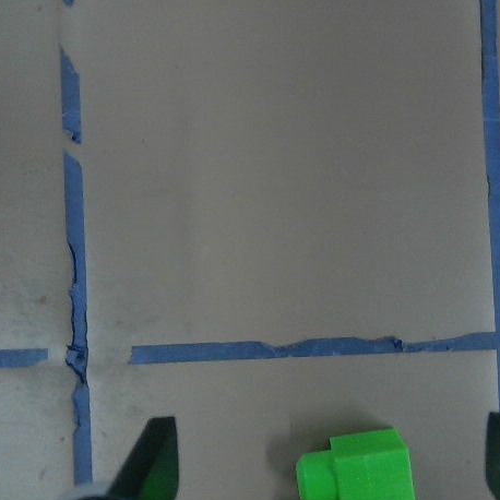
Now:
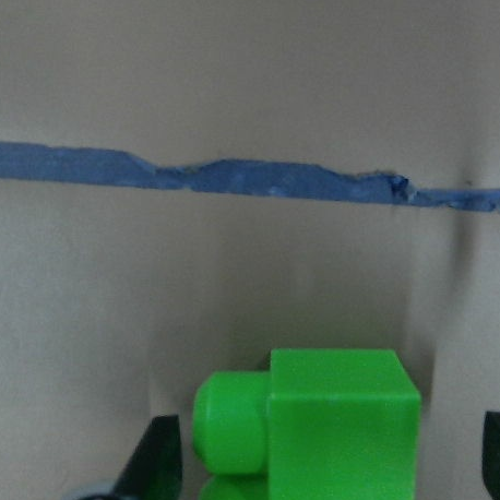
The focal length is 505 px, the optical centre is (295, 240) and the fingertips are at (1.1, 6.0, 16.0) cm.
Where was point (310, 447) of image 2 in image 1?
[361, 485]
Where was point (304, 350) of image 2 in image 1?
[351, 436]
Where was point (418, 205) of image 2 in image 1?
[409, 352]
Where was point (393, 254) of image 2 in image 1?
[398, 378]
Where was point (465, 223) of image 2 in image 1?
[434, 358]
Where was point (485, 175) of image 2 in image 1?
[441, 332]
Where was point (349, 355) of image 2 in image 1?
[376, 434]
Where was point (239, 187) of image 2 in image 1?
[316, 352]
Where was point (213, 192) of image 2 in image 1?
[303, 356]
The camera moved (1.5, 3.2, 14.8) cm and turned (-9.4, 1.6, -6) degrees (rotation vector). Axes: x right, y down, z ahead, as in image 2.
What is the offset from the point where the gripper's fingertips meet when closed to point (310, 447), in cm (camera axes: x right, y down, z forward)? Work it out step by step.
Same point in image 1: (361, 485)
Lens distortion: small
With the camera's turn undone = (361, 485) rotated by (9.4, -1.6, 6) degrees = (323, 393)
Disparity in y = 393 - 447 = -54 px
Pixels from centre = 393 - 240 = 153 px
Depth = (focal length * move down - pixels from centre * move ahead) / disparity = (505 * 3.2 - 153 * 14.8) / (-54) = (1616 - 2264.4) / (-54) = -648.4 / (-54) = 12.0 cm
Right of the camera = (x - centre x) * depth / focal length = (310 - 295) * 12.0 / 505 = 0.4 cm
Down from the camera = (y - centre y) * depth / focal length = (447 - 240) * 12.0 / 505 = 4.9 cm
From the fingertips = (right, down, depth) - fingertips = (0.4, 4.9, 12.0) - (1.1, 6.0, 16.0) = (-0.7, -1.1, -4.0) cm
Would the fingertips close on that exact spot? maybe
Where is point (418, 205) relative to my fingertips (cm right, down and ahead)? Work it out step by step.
Same point in image 1: (409, 352)
Lens distortion: small
With the camera's turn undone = (409, 352) rotated by (9.4, -1.6, 6) degrees = (384, 277)
Disparity in y = 277 - 205 = 72 px
Pixels from centre = 277 - 240 = 37 px
Depth = (focal length * move down - pixels from centre * move ahead) / disparity = (505 * 3.2 - 37 * 14.8) / 72 = (1616 - 547.6) / 72 = 1068.4 / 72 = 14.8 cm
Right of the camera = (x - centre x) * depth / focal length = (418 - 295) * 14.8 / 505 = 3.6 cm
Down from the camera = (y - centre y) * depth / focal length = (205 - 240) * 14.8 / 505 = -1.0 cm
From the fingertips = (right, down, depth) - fingertips = (3.6, -1.0, 14.8) - (1.1, 6.0, 16.0) = (2.5, -7.0, -1.2) cm
Would the fingertips close on that exact spot? no
